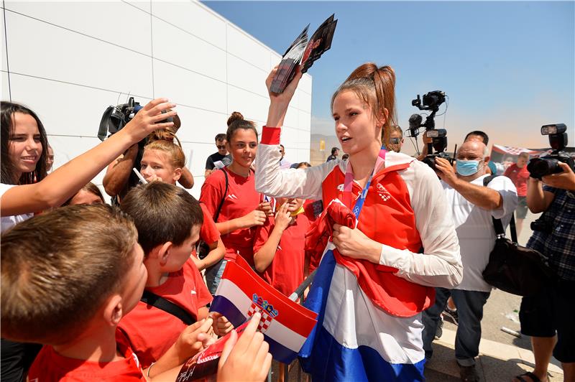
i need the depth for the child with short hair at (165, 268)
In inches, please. 39.4 inches
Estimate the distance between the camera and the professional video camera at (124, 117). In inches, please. 63.2 inches
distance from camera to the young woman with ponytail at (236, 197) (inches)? 71.2 inches
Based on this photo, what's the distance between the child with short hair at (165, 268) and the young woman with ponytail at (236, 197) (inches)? 32.9 inches
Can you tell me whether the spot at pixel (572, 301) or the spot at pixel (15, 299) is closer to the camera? The spot at pixel (15, 299)
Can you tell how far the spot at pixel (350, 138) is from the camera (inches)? 41.1 inches
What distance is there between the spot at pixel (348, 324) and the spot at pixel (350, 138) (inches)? 21.6 inches
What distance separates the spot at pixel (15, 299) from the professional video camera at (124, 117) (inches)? 45.2 inches
